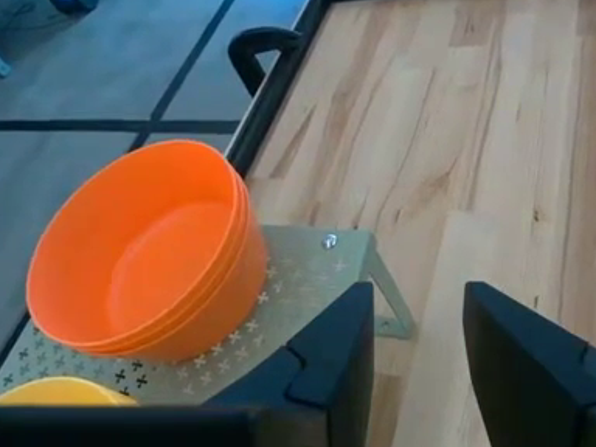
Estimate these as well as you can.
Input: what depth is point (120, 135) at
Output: 247.2 cm
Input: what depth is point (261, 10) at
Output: 264.4 cm
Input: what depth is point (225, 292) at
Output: 25.2 cm
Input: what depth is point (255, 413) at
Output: 3.7 cm
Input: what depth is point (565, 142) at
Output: 41.6 cm
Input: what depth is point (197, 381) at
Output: 28.0 cm
